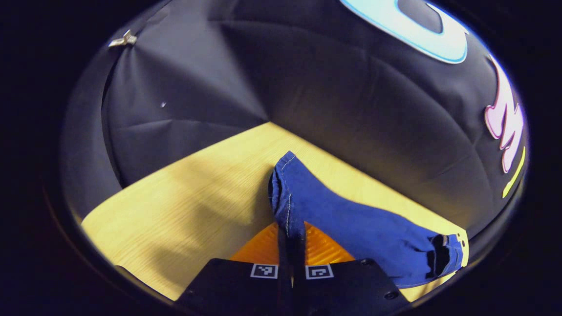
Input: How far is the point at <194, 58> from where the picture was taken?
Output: The point at <194, 58> sits about 10.8 in away.
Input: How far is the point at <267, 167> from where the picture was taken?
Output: The point at <267, 167> sits about 11.1 in away.
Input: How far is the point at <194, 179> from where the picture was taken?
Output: The point at <194, 179> sits about 8.1 in away.
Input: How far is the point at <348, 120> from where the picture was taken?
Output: The point at <348, 120> sits about 12.4 in away.
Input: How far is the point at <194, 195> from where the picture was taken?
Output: The point at <194, 195> sits about 7.3 in away.
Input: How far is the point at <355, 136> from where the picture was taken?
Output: The point at <355, 136> sits about 13.1 in away.
